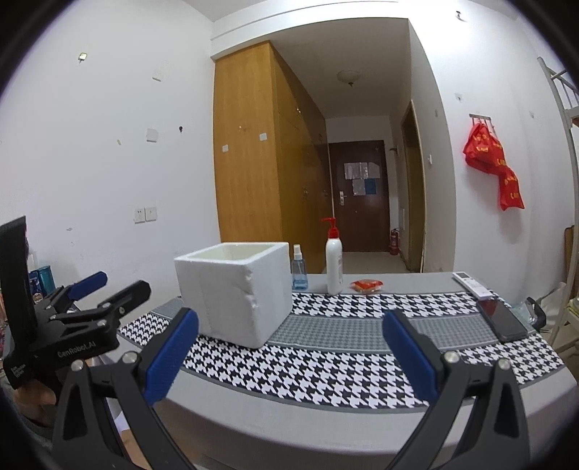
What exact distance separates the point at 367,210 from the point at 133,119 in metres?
3.717

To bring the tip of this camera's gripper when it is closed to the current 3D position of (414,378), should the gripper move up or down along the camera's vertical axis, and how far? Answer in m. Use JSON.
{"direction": "down", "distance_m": 0.018}

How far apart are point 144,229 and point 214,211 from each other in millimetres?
733

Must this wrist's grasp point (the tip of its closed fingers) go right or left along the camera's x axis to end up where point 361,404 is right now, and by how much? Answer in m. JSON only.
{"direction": "right", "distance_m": 0.089}

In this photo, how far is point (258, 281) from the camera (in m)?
0.358

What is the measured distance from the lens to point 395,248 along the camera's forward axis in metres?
3.544

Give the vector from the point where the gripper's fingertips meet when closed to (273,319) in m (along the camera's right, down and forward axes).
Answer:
(-0.032, 0.102, 0.277)

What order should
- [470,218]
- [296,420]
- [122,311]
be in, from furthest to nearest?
[470,218], [296,420], [122,311]

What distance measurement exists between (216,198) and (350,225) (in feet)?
9.077

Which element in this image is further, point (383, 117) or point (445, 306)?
point (383, 117)

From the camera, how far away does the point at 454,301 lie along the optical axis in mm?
417

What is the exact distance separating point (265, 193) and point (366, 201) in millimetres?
2655

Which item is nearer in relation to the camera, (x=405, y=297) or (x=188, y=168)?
(x=405, y=297)

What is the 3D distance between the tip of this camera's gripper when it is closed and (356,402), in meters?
0.205

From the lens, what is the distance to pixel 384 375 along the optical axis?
25.9 cm

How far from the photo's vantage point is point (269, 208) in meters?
1.687

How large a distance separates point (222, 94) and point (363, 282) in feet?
6.497

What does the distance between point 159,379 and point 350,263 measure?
11.370 feet

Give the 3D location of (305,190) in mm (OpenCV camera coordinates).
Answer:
(170, -596, 2339)

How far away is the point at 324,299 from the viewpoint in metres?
0.545

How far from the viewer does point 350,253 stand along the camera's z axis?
3.922 meters

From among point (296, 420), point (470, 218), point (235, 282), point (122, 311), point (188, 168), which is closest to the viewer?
point (122, 311)

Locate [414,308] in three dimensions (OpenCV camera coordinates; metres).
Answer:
(0.283, 0.141, 0.431)

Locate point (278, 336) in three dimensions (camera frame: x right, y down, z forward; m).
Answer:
(-0.022, 0.173, 0.401)

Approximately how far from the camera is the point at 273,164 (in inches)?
63.04

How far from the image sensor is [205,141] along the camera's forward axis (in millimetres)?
1631
